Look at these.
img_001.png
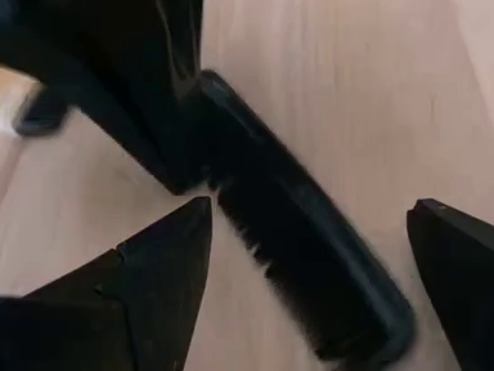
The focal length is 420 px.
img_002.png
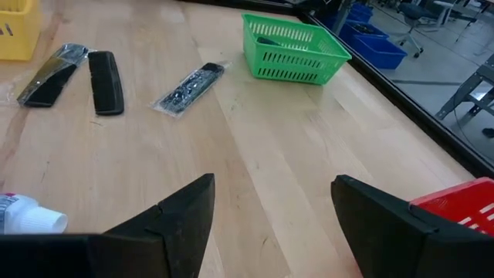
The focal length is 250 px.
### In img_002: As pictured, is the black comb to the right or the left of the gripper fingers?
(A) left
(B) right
A

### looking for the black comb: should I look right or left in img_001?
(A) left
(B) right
B

